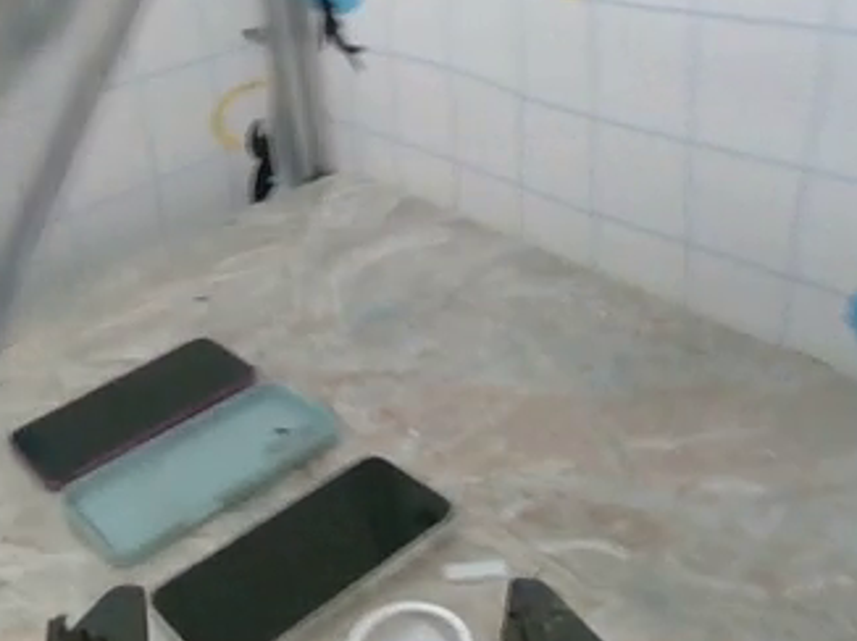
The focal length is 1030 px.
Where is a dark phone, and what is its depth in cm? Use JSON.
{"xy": [135, 411], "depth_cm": 63.0}
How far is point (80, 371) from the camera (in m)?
0.697
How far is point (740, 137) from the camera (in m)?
0.606
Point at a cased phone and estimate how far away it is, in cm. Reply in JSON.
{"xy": [203, 471], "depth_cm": 57.6}
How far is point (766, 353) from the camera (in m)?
0.611
